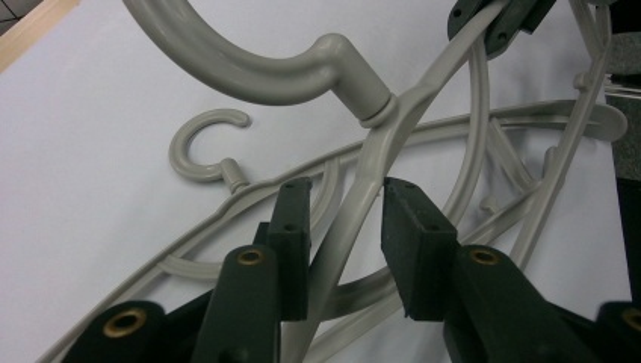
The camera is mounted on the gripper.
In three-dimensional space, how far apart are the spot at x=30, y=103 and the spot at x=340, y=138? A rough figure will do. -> About 27 centimeters.
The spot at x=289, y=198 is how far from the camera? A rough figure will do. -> About 9 centimeters.
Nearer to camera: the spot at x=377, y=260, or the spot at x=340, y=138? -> The spot at x=377, y=260.
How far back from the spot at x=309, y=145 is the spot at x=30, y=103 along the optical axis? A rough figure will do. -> About 5 centimeters.
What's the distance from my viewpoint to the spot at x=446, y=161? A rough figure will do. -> About 22 centimeters.
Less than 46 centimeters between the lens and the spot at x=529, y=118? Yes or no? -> Yes.
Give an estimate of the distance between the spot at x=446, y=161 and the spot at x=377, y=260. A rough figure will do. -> About 8 centimeters.
